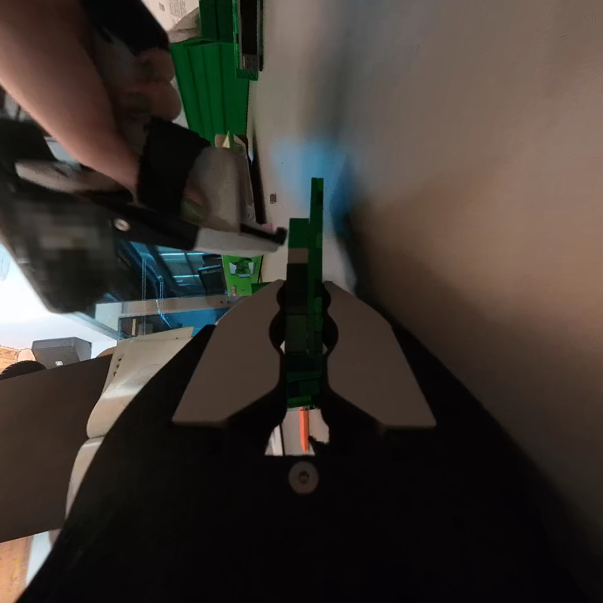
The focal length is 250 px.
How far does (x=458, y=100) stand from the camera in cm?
6.8

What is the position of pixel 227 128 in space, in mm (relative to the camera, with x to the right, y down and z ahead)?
(-172, -402, 588)

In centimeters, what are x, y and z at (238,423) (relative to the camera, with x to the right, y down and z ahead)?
(-1.6, 3.1, 6.4)

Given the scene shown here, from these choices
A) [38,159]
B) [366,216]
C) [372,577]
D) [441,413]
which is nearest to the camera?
[372,577]

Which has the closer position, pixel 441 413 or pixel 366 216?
pixel 441 413

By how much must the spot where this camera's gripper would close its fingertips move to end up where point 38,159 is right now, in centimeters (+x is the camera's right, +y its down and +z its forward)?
(-16.2, -7.8, 1.1)

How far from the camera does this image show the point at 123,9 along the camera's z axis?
11.7 centimetres

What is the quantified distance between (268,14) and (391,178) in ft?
1.122

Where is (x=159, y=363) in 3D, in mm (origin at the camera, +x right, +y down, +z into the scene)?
(-279, 122, 496)

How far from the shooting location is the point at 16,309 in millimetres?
2311

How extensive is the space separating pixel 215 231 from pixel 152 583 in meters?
0.147

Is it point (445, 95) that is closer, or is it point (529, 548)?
point (529, 548)

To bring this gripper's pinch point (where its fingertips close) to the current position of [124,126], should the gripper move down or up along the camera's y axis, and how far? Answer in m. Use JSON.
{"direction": "up", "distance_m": 0.083}

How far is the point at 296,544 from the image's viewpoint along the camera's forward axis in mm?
41

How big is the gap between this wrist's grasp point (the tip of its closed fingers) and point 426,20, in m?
0.108

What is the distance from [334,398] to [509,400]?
0.140 ft

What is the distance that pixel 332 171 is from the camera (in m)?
0.151

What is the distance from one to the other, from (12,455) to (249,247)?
2.136ft

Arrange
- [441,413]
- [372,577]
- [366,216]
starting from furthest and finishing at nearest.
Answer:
[366,216] → [441,413] → [372,577]

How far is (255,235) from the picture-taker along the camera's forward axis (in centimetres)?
18.1

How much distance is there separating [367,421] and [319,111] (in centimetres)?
18.2

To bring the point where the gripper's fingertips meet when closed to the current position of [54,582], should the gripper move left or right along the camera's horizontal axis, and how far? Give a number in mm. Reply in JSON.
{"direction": "left", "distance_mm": 40}

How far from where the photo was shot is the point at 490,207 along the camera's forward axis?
6.2 cm

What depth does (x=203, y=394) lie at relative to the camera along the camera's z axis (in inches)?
2.74

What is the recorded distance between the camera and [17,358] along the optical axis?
310.6 cm

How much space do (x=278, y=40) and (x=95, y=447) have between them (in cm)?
63.0
